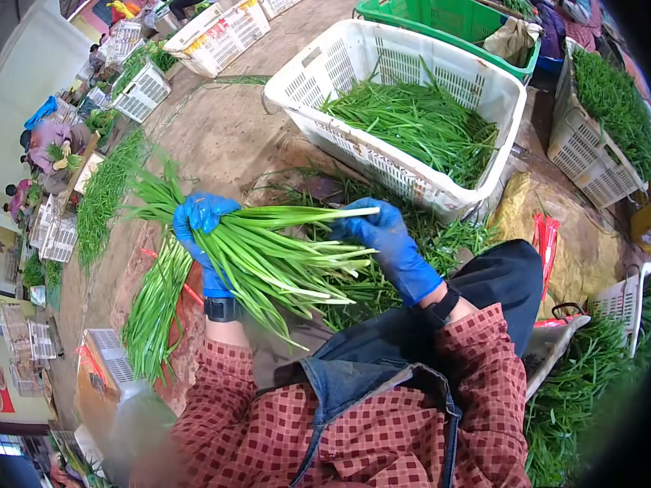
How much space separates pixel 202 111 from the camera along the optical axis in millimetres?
1179

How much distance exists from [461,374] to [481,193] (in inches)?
12.95

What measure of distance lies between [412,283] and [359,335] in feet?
0.518

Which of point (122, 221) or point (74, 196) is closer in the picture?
point (122, 221)

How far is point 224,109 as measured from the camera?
44.21 inches

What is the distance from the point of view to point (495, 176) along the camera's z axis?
0.415m

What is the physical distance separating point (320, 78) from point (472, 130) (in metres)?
0.548

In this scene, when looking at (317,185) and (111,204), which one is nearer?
(317,185)

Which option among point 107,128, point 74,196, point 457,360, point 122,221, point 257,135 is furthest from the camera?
point 107,128

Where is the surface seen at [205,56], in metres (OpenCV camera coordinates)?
(-0.701, -1.151, 1.077)

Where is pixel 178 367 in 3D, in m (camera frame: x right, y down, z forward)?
(-0.362, 0.325, 0.501)

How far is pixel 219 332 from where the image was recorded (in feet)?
1.023

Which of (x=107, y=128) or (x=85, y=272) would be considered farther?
(x=107, y=128)

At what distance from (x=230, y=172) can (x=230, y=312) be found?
2.829ft

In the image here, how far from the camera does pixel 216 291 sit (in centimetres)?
31.4

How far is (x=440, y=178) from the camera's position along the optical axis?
0.440 m

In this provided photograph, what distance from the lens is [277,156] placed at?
3.082 ft

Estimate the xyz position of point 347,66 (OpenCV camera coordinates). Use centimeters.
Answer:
(10.7, -68.8, 79.9)

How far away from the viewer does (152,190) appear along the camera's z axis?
296mm

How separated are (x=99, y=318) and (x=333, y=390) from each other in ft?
5.655

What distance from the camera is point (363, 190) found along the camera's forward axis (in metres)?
0.807

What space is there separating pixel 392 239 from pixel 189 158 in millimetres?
1206

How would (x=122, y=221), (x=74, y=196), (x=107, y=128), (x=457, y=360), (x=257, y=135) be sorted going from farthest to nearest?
(x=107, y=128), (x=74, y=196), (x=122, y=221), (x=257, y=135), (x=457, y=360)
